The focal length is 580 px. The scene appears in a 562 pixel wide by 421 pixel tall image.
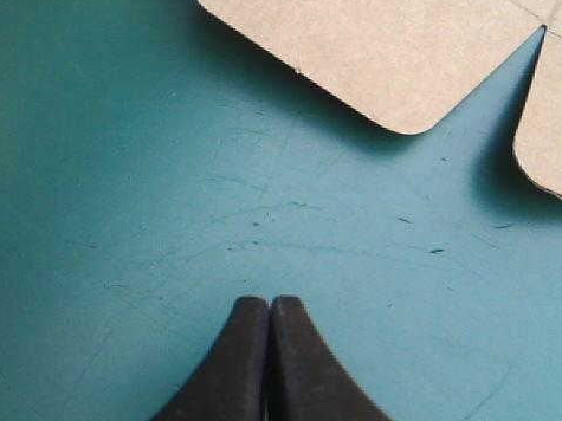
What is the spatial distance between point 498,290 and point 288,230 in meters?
0.097

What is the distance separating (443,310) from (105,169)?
6.35 inches

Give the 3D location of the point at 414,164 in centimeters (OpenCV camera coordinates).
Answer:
(6.2, -2.1, 27.3)

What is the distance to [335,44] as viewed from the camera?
0.263 m

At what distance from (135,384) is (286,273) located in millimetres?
78

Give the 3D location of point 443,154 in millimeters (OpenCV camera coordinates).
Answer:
(75, -26, 275)

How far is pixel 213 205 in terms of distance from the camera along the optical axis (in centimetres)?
26.0

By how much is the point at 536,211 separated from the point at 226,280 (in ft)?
0.476

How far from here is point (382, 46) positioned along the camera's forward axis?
26.6 cm

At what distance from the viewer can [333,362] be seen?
3.69 inches

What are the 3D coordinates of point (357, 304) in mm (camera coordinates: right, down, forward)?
(33, 41, 258)

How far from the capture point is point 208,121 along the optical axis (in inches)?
10.53

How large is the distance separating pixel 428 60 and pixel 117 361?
19.0cm

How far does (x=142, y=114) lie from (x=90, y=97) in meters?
0.025

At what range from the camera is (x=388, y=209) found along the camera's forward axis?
0.878 ft

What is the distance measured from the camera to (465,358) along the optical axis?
25.8cm

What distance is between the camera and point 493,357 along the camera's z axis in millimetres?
259

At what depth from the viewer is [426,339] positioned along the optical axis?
0.847 feet
